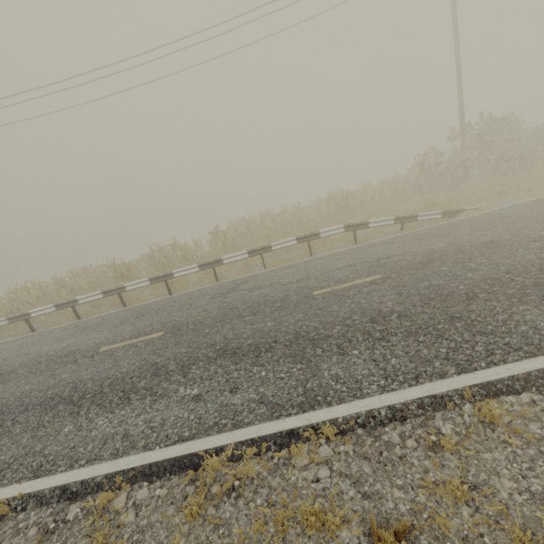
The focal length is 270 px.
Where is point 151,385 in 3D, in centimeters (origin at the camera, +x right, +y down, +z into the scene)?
(-228, 215, 516)

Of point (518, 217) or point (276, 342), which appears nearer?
point (276, 342)

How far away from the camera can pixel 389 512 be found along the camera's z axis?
8.48ft

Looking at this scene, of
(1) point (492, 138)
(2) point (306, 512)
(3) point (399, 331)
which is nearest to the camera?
(2) point (306, 512)

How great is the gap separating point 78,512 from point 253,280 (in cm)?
703

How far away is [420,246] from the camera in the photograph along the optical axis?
820cm

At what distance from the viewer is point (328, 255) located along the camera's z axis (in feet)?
33.3

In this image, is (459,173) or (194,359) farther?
(459,173)

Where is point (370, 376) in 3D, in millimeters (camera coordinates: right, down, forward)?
(1439, 1538, 3986)

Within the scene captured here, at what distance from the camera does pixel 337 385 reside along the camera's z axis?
400 cm

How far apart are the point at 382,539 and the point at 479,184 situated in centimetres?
1878

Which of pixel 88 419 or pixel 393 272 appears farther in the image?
pixel 393 272

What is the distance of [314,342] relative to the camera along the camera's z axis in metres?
5.07

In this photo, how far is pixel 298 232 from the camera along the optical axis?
16.0 metres

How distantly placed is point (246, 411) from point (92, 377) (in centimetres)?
409

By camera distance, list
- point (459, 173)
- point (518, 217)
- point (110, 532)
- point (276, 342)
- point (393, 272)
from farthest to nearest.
point (459, 173)
point (518, 217)
point (393, 272)
point (276, 342)
point (110, 532)

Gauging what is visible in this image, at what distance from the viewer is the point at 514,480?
2557mm

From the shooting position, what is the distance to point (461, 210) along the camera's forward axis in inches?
433

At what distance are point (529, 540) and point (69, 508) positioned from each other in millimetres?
4886

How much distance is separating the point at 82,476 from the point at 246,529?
2.52 meters

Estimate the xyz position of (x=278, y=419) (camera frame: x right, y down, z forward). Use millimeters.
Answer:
(88, 2025, 3734)

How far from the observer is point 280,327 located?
5859 millimetres
